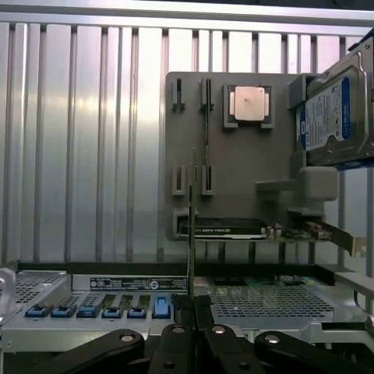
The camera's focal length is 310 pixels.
Seen from the camera, the point at 124,216 lies at a depth of 39.2 centimeters.
Seen from the camera, the point at 64,187 lies at a depth of 38.7 centimeters.
Looking through the camera, the point at 2,184 is about 38.2 centimeters away.
The straight-line distance between the point at 64,187 and the point at 268,30 is 34.0 centimeters.
Along the camera's viewing axis, the point at 179,20 is 40.6 centimeters out.
A string stretched from the point at 124,216 to the point at 74,136 would measure 12.0 centimeters.
The actual distance between the point at 179,20 and the point at 2,184 is close to 31.3 centimeters.
